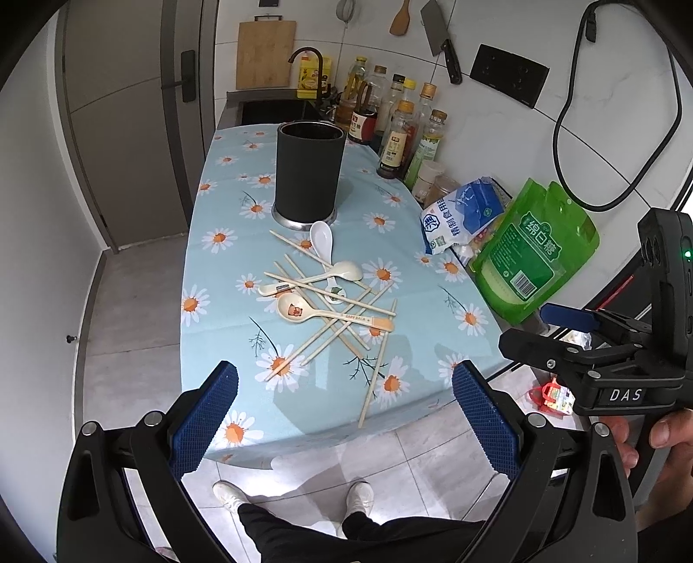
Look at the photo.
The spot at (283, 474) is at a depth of ninety centimetres.
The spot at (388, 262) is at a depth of forty-four centimetres.
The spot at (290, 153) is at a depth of thirty-five centimetres.
